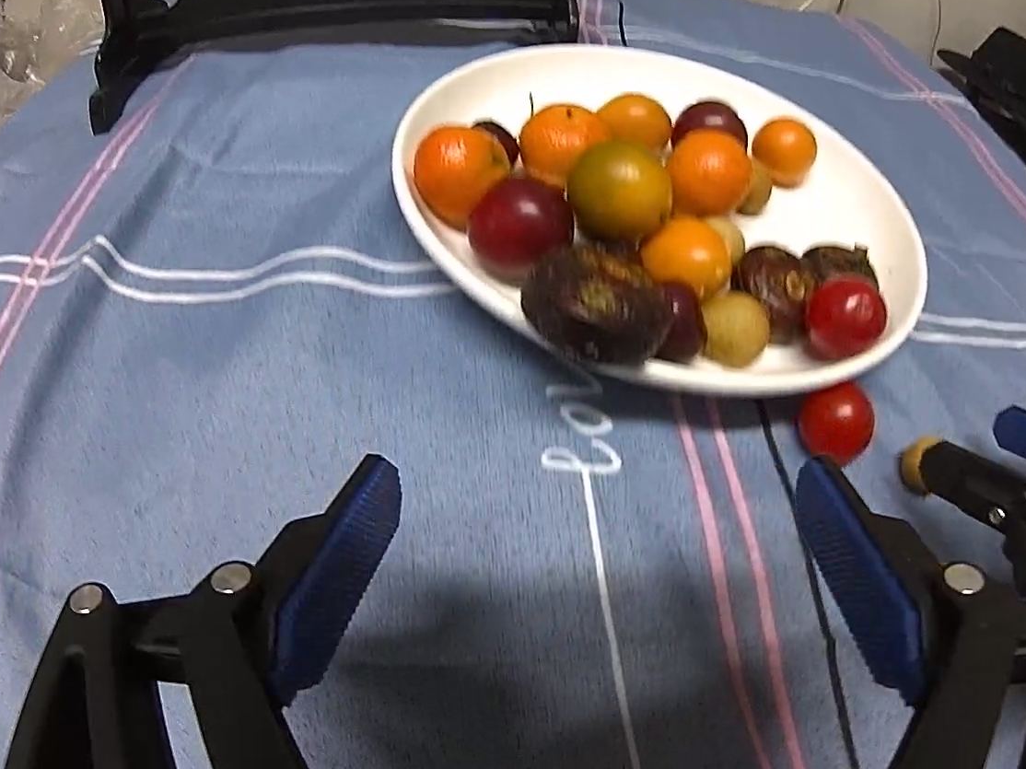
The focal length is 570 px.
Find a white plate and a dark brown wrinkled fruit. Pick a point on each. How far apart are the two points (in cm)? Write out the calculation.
White plate: pixel (846, 204), depth ≈ 29.2 cm
Dark brown wrinkled fruit: pixel (586, 300), depth ≈ 14.5 cm
Gap in the image plane ≈ 15.4 cm
Depth gap = 29.2 - 14.5 = 14.7 cm
Distance = √(gap in the image plane² + depth gap²) = √(15.4² + 14.7²) = 21.3 cm
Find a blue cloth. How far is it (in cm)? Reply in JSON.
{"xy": [141, 345], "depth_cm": 17.0}
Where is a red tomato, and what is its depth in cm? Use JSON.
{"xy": [836, 421], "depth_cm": 18.2}
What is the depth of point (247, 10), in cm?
30.6
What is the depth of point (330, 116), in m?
0.292
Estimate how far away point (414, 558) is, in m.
0.149
